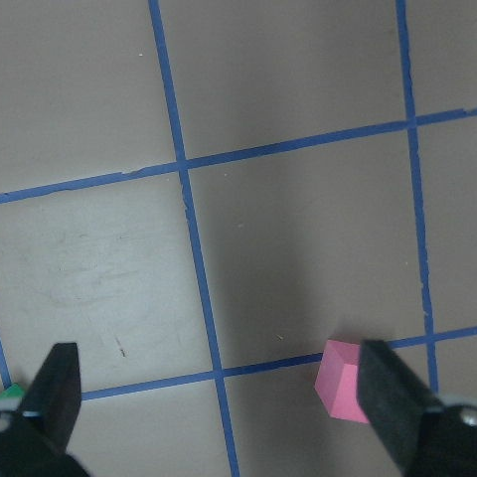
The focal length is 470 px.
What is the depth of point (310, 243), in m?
0.494
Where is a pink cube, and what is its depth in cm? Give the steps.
Position in the image: (344, 384)
Opposite edges: (334, 340), (343, 419)
Span in pixels = sqrt((343 - 334)**2 + (419 - 340)**2) = 80 px
Physical span ~ 8.1 cm
Depth = focal length * physical span / span in pixels = 470 * 8.1 / 80 = 47.6 cm
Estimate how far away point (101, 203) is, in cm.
48.7
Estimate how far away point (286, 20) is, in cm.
45.2
